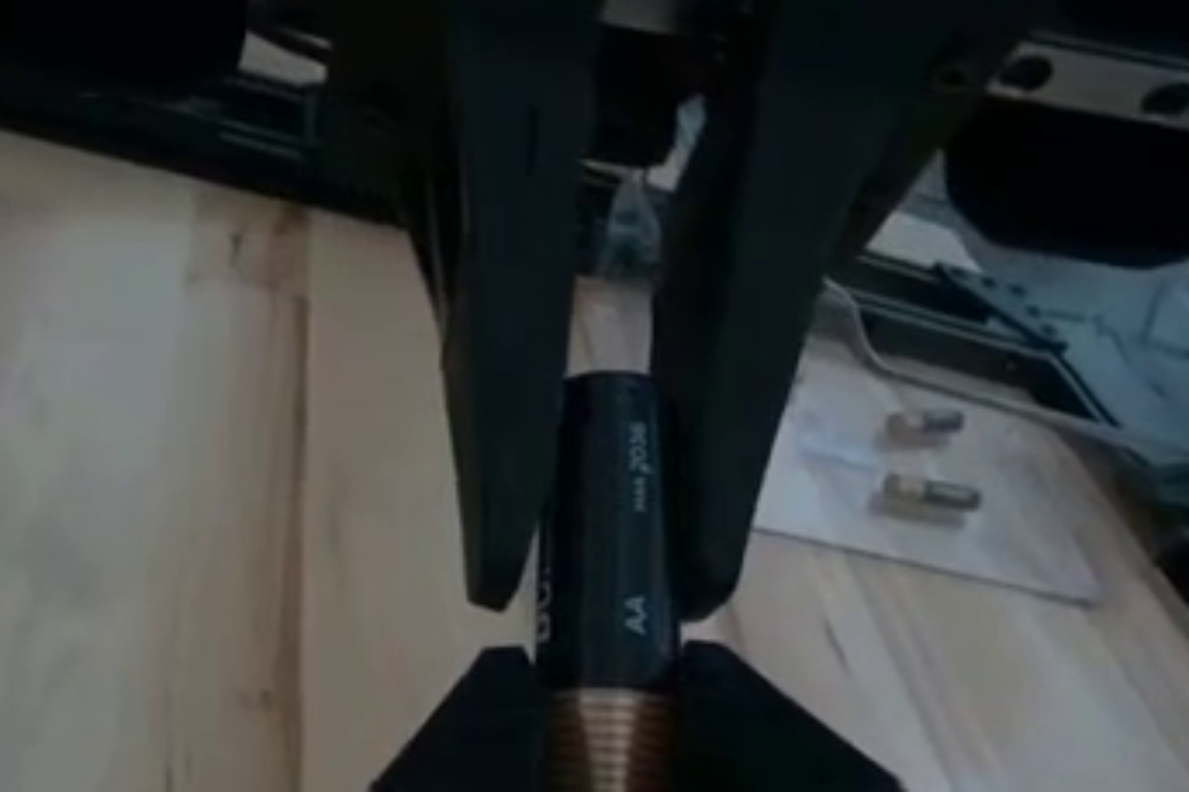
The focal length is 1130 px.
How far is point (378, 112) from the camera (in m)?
0.144
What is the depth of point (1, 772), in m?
0.250
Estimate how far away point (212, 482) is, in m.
0.338
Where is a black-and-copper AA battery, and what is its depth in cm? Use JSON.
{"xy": [610, 634], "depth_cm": 10.1}
